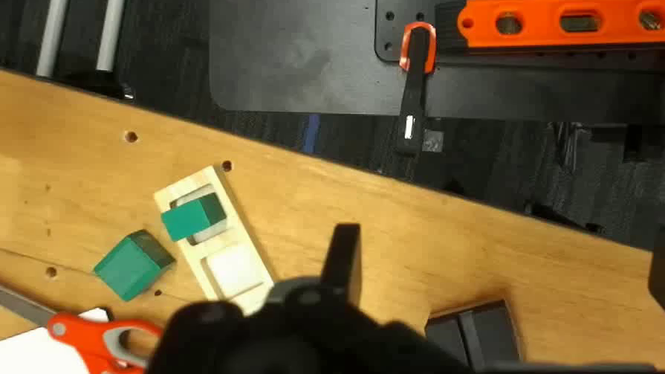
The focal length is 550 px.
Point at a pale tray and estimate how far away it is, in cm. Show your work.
Pixel: (233, 270)
Opposite edges: (186, 261), (247, 231)
Size in the image = √((247 - 186)² + (261 - 231)²) = 68 px
Physical size ≈ 5.6 cm
Depth = focal length × physical size / size in the image = 550 × 5.6 / 68 = 45.3 cm
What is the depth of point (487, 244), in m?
0.443
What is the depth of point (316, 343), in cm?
10.4
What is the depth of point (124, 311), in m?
0.458
